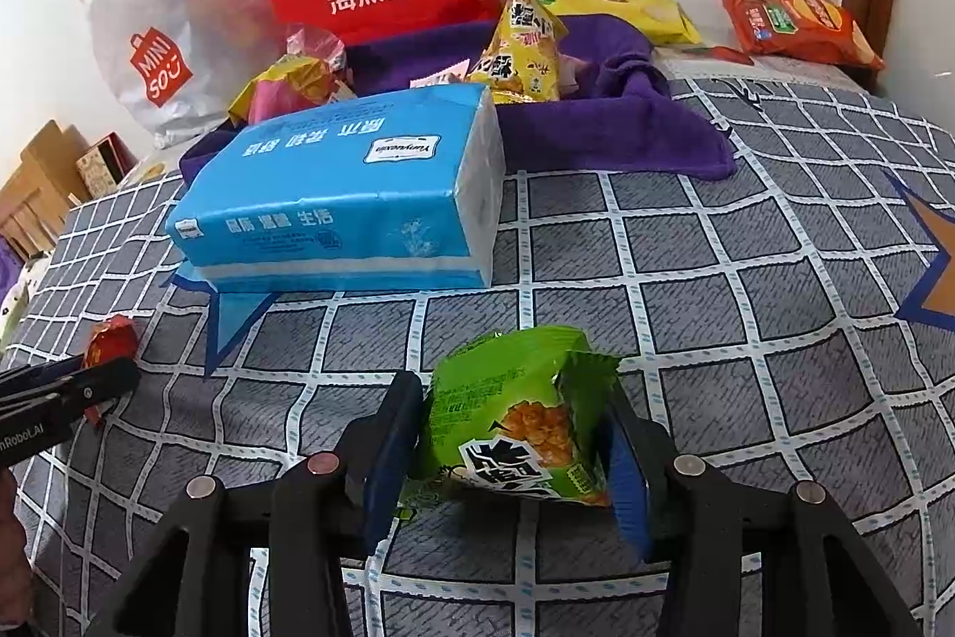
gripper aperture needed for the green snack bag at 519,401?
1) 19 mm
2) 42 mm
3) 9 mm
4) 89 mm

2

